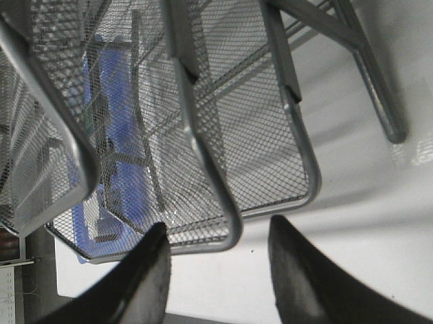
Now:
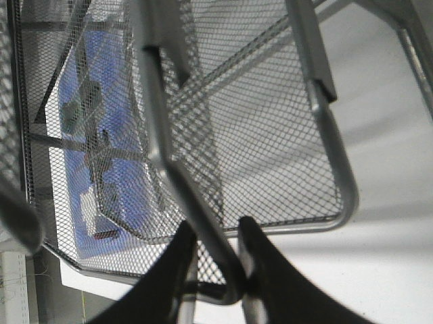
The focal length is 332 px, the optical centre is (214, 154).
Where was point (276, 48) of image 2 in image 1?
[259, 69]
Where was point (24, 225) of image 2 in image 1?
[90, 168]
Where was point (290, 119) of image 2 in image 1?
[273, 126]
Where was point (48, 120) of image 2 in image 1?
hidden
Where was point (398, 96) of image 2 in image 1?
[355, 105]
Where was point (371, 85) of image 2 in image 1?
[336, 96]
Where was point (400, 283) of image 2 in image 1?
[361, 255]
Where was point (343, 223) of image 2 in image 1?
[311, 198]
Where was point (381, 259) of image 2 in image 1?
[347, 237]
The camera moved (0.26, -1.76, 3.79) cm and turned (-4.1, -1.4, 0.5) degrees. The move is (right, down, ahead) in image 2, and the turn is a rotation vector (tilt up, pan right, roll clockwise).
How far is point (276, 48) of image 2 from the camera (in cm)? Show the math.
Same point in image 1: (259, 69)
Lens distortion: small
Corrected for the turn = (259, 69) rotated by (4.1, 1.4, -0.5) degrees = (267, 42)
Disparity in x = 267 - 276 = -9 px, too small to triangulate
Depth ~ 21.0 cm
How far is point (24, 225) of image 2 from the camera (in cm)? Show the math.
Same point in image 1: (90, 168)
Lens distortion: small
Corrected for the turn = (90, 168) rotated by (4.1, 1.4, -0.5) degrees = (99, 145)
Disparity in y = 145 - 225 = -80 px
Pixels from centre = 145 - 154 = -9 px
Depth = (focal length * move down - pixels from centre * move ahead) / disparity = (332 * (-1.76) - (-9) * 3.79) / (-80) = (-584.32 - (-34.11)) / (-80) = -550.21 / (-80) = 6.9 cm
